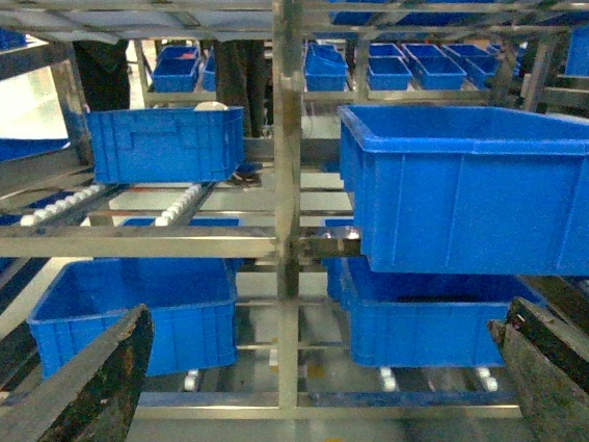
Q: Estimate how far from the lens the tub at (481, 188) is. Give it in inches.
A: Estimated at 19.3 in.
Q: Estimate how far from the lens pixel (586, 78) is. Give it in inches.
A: Estimated at 44.0 in.
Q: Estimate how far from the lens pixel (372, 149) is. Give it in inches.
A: Estimated at 18.7 in.
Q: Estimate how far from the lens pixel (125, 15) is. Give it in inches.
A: Estimated at 32.5 in.
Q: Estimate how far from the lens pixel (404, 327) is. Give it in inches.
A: Estimated at 36.9 in.
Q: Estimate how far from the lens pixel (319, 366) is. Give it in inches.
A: Estimated at 51.6 in.
